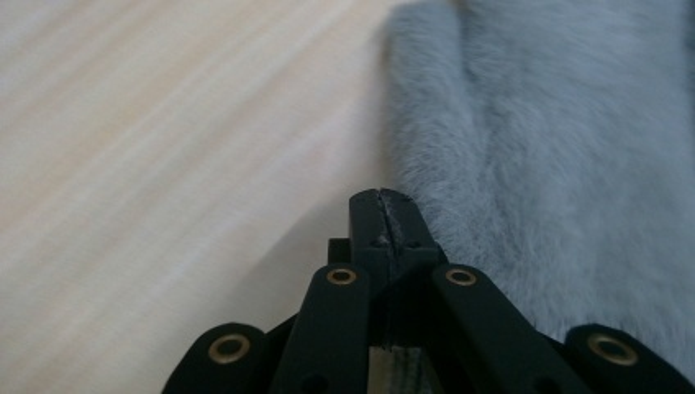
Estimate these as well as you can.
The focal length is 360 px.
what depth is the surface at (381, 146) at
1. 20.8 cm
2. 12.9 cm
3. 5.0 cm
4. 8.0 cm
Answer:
2.
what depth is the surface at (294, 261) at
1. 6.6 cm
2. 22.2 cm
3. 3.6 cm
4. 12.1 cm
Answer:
4.
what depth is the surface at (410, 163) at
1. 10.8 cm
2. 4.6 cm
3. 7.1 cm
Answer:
1.
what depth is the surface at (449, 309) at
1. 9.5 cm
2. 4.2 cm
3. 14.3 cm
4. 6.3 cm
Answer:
4.
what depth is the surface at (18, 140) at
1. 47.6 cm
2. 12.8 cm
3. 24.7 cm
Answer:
2.
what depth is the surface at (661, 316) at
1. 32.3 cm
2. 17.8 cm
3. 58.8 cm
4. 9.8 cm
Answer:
4.
